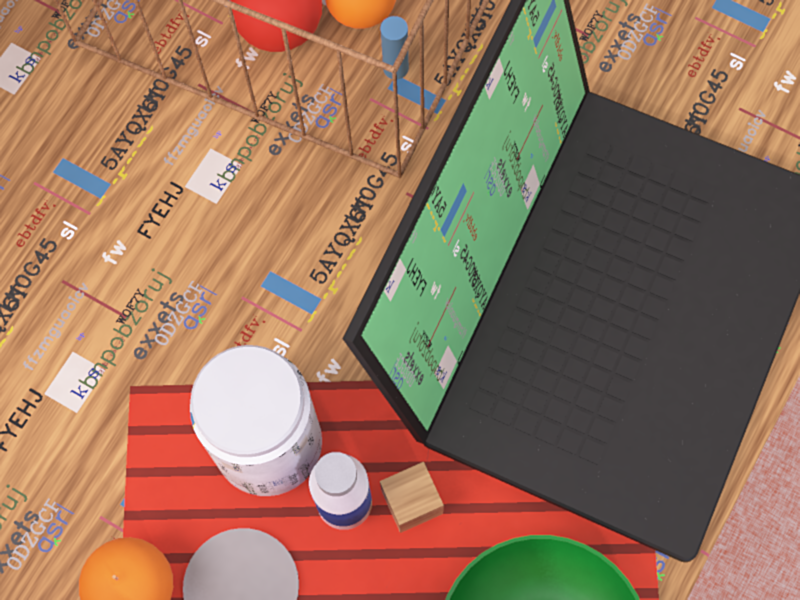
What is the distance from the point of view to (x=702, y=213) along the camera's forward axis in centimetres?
116.8

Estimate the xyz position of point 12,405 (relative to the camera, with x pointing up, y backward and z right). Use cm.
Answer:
(-8.7, -113.9, -31.8)

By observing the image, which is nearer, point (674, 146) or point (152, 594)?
point (152, 594)

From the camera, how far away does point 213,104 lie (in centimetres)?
122.6

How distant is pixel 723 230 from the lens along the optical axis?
1.163 metres

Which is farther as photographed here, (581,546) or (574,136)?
(574,136)

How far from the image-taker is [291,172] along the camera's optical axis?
47.35 inches

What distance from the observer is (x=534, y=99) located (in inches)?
42.96

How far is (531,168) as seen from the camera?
1.134 m

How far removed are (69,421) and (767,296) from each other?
0.583 metres

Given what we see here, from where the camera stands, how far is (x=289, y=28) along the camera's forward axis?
1.029 meters

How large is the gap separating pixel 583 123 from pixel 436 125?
128mm

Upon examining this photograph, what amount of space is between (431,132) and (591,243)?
173mm

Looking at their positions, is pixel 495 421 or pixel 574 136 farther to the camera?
pixel 574 136

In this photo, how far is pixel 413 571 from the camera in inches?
42.82

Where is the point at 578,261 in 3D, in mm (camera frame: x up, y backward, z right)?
(32, -1156, 149)

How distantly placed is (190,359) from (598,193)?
370mm

